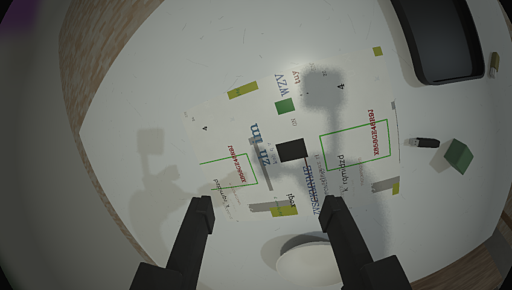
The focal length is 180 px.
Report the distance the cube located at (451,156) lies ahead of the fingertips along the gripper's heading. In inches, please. 1.0 in
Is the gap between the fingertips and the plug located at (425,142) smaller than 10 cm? no
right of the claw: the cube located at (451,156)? yes
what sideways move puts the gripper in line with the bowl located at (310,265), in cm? right 9.9 cm
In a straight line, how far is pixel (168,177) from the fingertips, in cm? 26.7 cm
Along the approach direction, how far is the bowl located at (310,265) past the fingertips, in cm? 6.3 cm
